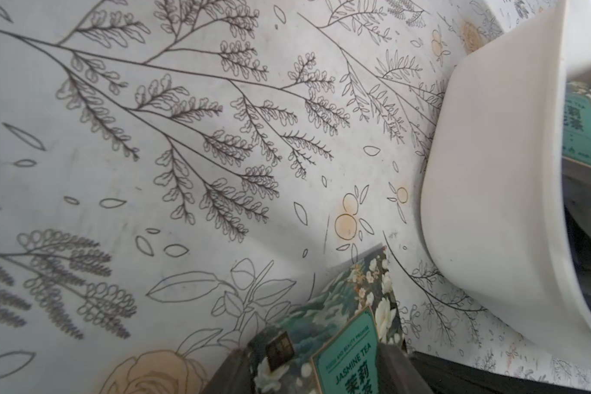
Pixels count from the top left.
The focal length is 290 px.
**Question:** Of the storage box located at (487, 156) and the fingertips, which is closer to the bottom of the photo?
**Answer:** the fingertips

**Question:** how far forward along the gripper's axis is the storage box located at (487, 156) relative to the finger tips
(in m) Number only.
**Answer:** 0.056

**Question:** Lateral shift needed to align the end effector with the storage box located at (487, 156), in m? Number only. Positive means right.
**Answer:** 0.076

